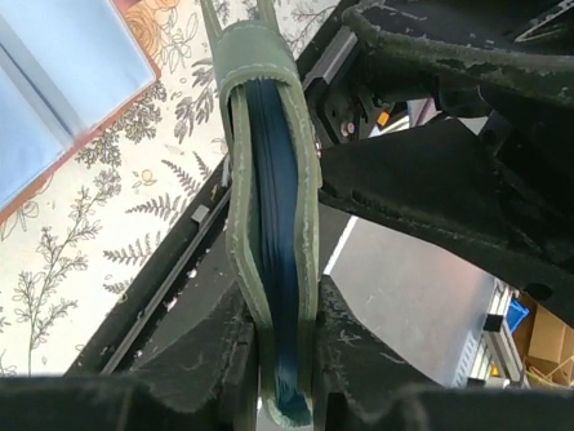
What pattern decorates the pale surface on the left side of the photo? A botanical print of leaves and flowers
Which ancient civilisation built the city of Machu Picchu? The Inca civilisation built Machu Picchu.
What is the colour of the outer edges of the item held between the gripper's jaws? Green
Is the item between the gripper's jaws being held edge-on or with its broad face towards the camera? Edge-on
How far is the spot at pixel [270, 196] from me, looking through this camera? 5in
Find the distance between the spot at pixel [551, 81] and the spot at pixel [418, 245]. 22in
